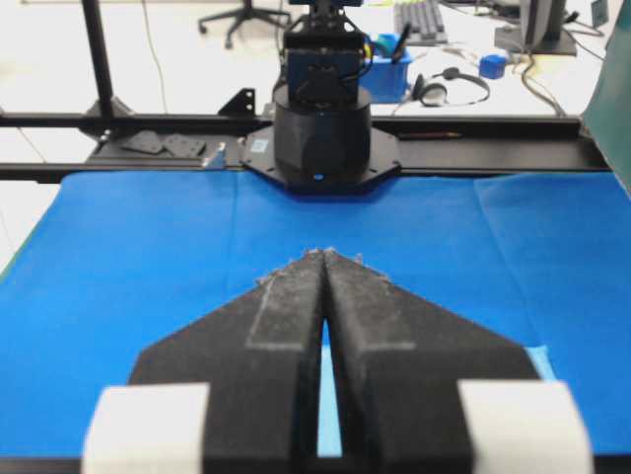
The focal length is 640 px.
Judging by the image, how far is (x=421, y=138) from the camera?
0.92 meters

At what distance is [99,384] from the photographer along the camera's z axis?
0.50 metres

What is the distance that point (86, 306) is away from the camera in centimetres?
58.4

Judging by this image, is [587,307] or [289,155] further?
[289,155]

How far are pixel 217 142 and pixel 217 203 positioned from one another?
0.18 meters

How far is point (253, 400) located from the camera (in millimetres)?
76

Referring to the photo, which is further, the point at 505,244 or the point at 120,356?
the point at 505,244

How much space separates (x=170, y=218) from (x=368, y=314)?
64.3cm

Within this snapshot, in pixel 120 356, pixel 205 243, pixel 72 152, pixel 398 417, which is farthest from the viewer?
pixel 72 152

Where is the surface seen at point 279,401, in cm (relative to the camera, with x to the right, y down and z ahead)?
(-0.4, 1.8, 7.6)

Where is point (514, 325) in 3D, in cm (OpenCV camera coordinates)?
(18.1, 7.1, 57.4)

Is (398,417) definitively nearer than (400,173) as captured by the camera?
Yes

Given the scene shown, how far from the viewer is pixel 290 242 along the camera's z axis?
682mm

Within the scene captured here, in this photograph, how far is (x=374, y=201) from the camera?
76.0cm

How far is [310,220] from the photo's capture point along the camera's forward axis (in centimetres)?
72.1

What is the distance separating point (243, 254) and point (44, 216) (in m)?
0.24

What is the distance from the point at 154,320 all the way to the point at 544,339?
13.56 inches

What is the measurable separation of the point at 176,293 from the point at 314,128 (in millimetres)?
254

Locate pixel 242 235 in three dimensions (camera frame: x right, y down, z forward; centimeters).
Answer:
(-7.5, -1.2, 69.2)

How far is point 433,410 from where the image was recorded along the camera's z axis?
0.247 ft

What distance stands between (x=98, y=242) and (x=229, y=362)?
63.2 cm

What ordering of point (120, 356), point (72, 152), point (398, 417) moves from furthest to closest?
point (72, 152) → point (120, 356) → point (398, 417)

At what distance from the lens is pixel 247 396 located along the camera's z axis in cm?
7.7
